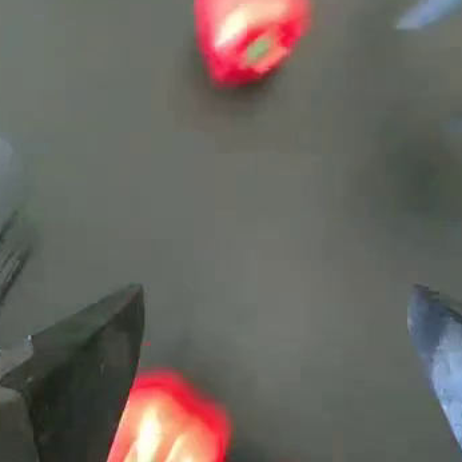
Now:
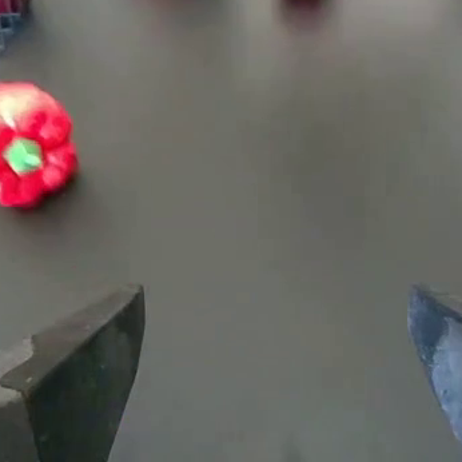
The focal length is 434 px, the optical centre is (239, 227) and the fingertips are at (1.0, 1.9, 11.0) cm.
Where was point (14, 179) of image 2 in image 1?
[242, 64]
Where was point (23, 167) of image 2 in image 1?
[252, 57]
